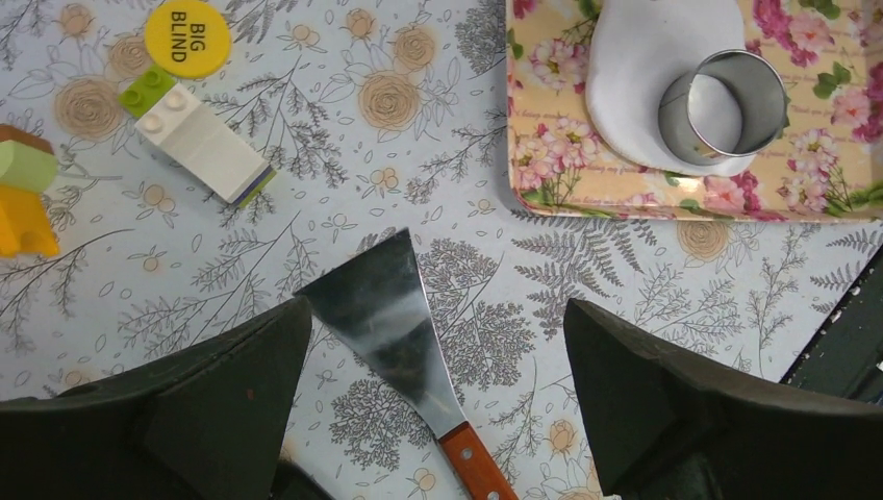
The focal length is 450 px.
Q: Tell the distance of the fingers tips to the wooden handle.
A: Roughly 172 mm.
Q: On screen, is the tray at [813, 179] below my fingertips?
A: No.
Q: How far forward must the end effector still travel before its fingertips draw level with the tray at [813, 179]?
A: Roughly 172 mm.
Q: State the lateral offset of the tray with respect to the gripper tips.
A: Right: 276 mm.
